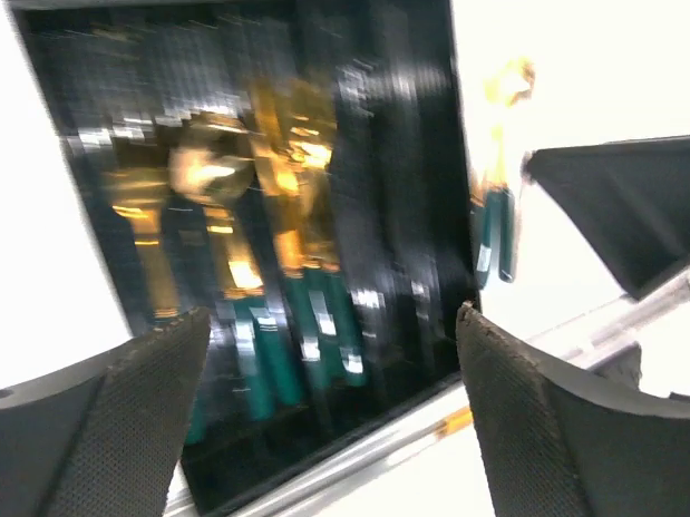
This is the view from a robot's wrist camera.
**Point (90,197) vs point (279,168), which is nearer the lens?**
point (90,197)

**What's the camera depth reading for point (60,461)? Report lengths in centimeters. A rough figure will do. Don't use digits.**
seven centimetres

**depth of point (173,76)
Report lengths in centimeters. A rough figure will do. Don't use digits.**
twenty-two centimetres

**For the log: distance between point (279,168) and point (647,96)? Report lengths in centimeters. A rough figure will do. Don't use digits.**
forty-one centimetres

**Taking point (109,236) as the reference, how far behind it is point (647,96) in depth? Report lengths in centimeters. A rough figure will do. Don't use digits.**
twenty-two centimetres

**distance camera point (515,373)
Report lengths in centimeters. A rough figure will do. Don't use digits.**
nine centimetres

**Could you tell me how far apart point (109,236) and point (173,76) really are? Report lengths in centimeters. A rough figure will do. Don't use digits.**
nine centimetres

